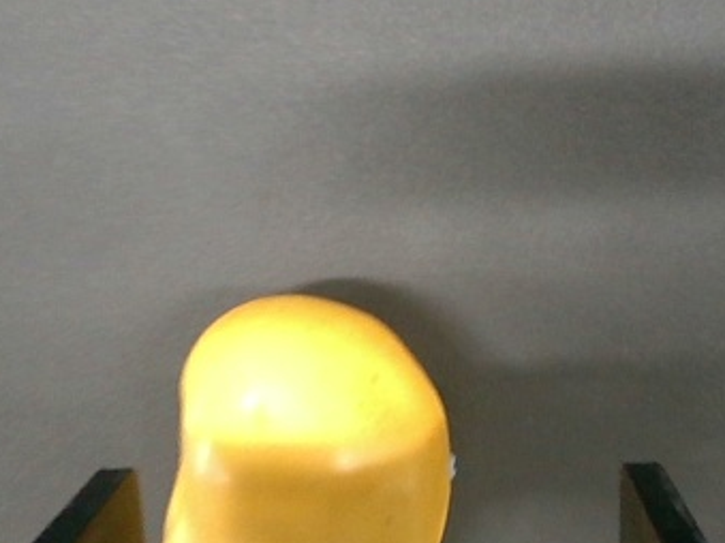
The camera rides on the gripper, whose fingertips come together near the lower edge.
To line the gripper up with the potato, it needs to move 0.017 metres left.
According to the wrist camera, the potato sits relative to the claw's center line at 0.001 metres up.
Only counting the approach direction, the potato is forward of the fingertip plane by 0.007 metres.
